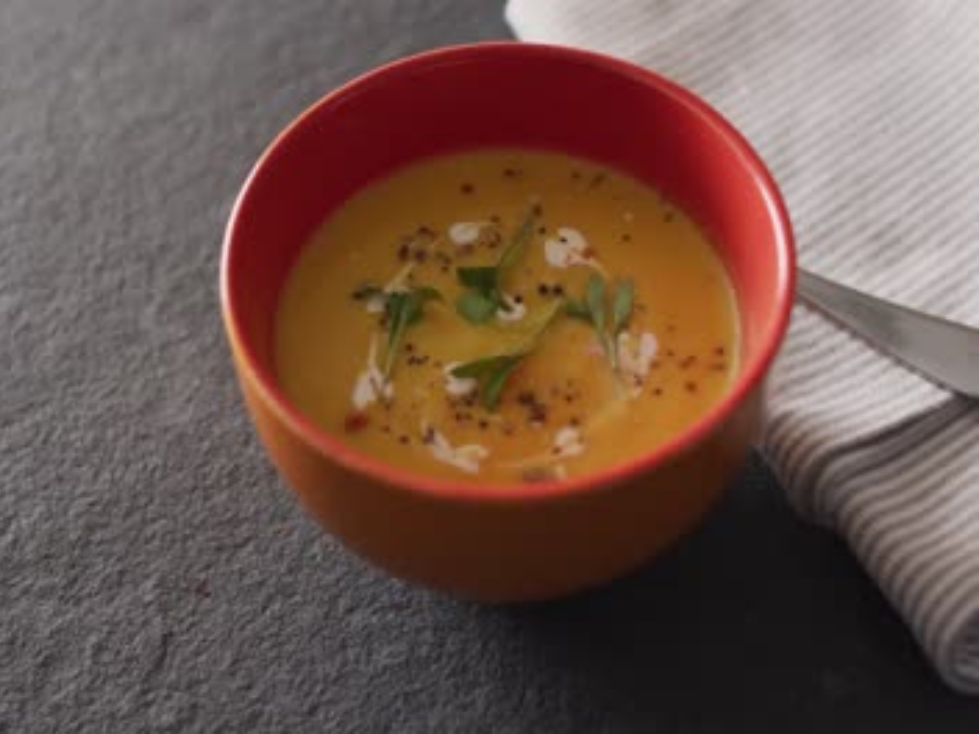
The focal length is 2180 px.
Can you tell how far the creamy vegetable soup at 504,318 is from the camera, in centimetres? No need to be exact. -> 49
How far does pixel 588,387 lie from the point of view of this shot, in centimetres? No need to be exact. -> 48
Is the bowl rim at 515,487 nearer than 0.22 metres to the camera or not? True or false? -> False
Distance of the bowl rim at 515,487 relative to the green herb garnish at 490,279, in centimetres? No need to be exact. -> 7
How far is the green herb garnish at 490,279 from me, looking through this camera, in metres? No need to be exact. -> 0.50
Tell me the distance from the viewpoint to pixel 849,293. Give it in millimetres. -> 515
